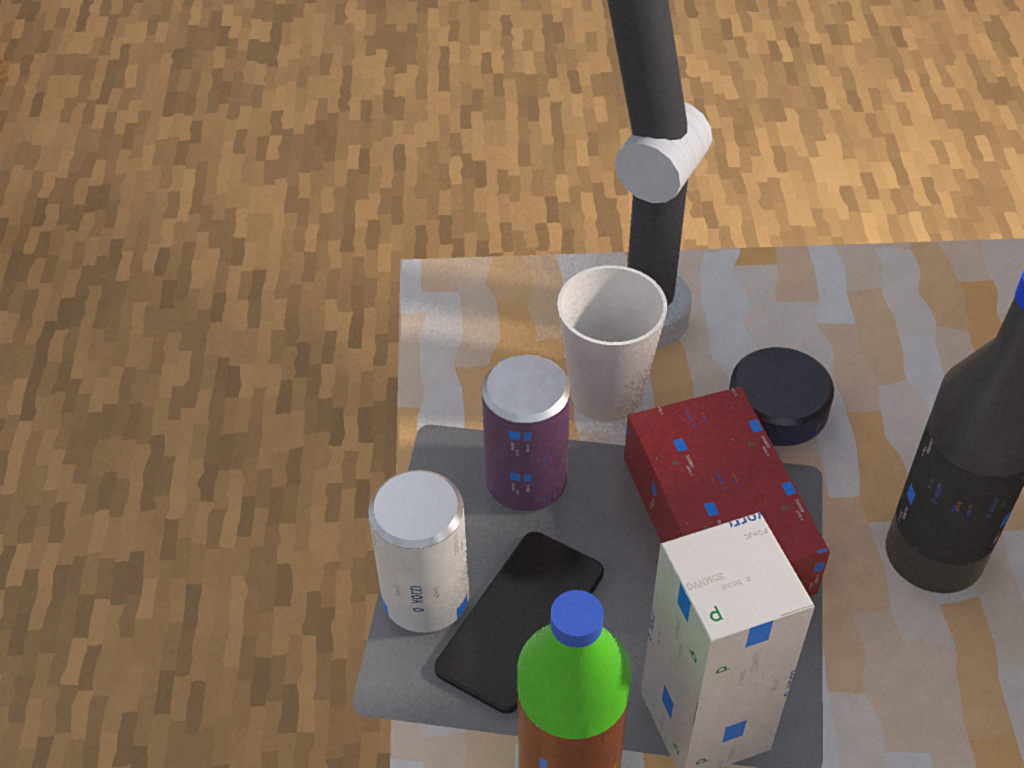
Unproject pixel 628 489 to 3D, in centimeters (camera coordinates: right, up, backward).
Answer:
(9.4, -8.5, -109.9)

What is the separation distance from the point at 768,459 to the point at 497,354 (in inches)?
10.68

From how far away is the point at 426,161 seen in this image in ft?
7.918

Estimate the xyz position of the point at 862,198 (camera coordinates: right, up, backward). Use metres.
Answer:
(0.602, 0.318, -2.339)

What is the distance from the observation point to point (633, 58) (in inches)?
39.03

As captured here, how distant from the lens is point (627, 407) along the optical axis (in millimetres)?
1134

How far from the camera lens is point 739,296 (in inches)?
48.65

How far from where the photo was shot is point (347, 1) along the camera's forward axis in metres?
2.727

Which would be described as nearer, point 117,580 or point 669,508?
point 669,508

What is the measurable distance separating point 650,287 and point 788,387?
143 mm

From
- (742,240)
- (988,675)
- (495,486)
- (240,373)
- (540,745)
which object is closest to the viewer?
(540,745)

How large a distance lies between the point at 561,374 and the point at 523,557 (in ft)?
0.481

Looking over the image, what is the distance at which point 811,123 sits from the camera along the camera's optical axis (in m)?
2.469

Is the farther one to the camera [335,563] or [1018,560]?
[335,563]

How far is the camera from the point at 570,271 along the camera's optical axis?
4.128 ft

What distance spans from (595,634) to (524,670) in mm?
68

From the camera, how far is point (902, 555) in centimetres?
103.0
